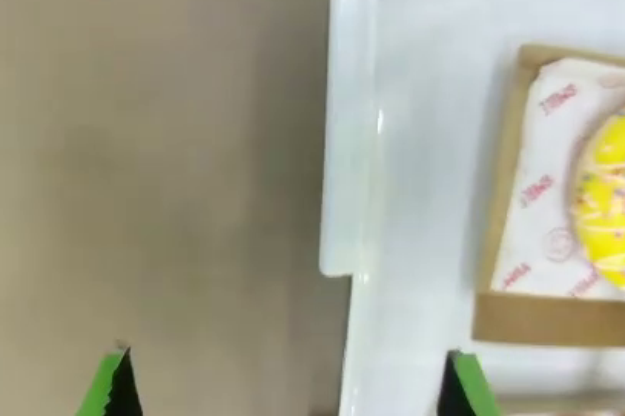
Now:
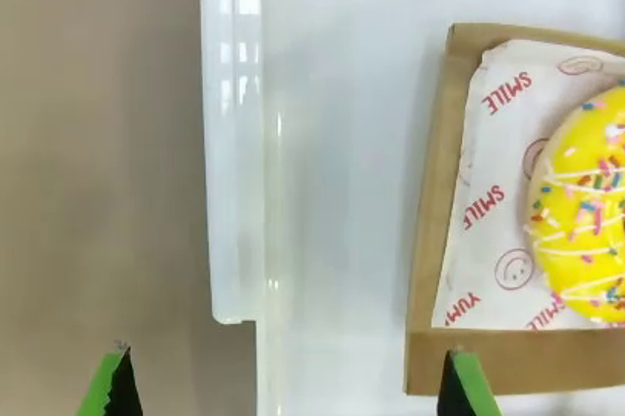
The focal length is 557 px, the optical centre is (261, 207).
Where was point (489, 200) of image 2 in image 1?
[540, 185]
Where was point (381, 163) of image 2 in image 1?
[459, 151]
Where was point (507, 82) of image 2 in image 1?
[557, 91]
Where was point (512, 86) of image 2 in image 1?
[560, 95]
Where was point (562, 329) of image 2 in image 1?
[596, 298]
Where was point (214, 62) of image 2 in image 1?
[337, 63]
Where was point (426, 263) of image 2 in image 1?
[489, 235]
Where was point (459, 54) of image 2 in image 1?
[524, 67]
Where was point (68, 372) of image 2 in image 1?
[176, 322]
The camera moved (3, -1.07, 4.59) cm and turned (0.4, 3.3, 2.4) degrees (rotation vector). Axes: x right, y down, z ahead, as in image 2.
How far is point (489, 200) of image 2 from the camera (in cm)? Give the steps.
Match in image 1: (540, 185)
Lens distortion: too large to triangulate
Depth by eye: about 19.7 cm
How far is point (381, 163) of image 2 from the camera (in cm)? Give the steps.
Match in image 1: (459, 151)
Lens distortion: too large to triangulate
Depth by eye: about 19.4 cm
